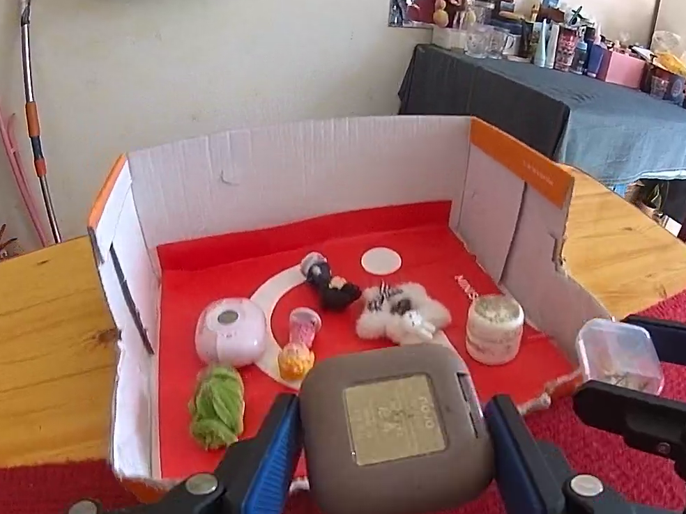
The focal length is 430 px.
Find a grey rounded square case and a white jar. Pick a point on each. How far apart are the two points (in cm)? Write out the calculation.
Grey rounded square case: pixel (397, 432), depth ≈ 10.2 cm
White jar: pixel (494, 329), depth ≈ 24.9 cm
Difference in the image plane ≈ 6.1 cm
Depth difference = 24.9 - 10.2 = 14.7 cm
Distance = sqrt(difference in the image plane^2 + depth difference^2) = sqrt(6.1^2 + 14.7^2) = 15.9 cm
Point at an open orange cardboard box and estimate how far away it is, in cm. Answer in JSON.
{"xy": [532, 174], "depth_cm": 27.3}
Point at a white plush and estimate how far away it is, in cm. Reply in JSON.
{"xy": [402, 310], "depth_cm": 28.5}
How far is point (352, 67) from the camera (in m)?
1.170
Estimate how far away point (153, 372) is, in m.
0.240
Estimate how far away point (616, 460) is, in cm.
21.9
